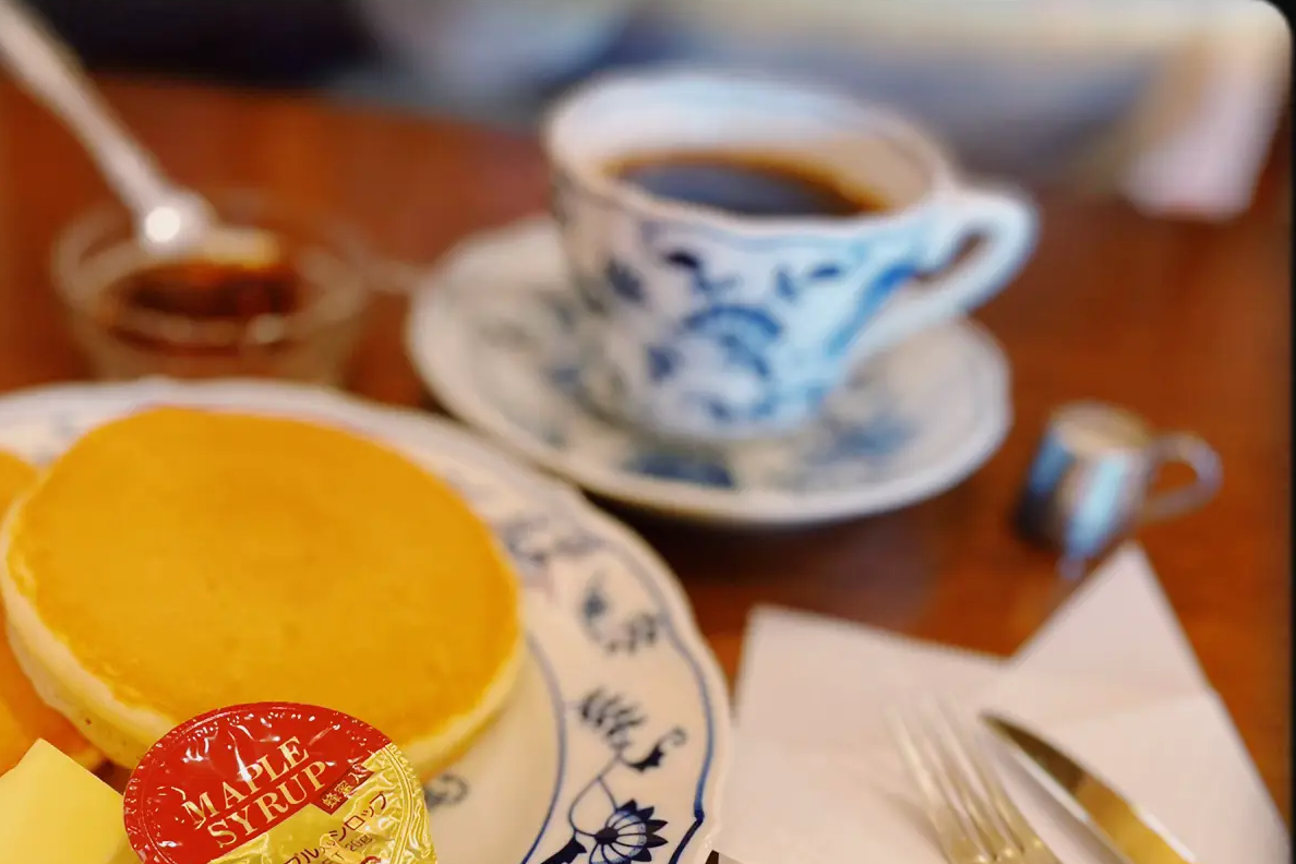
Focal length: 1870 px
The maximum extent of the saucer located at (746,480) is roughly 6.0 inches.
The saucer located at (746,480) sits 18.2 inches from the camera.
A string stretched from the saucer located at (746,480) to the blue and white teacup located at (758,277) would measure 2.1 inches.
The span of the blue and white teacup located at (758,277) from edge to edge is 4.5 inches.
